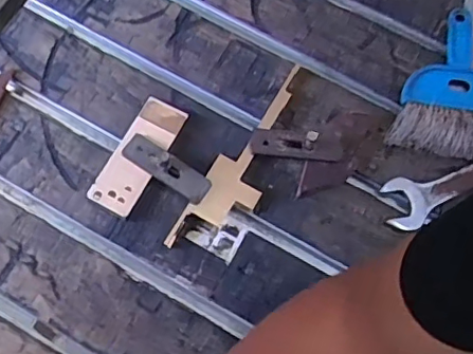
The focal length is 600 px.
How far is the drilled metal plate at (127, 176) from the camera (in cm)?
63.5
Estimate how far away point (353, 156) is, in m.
0.635
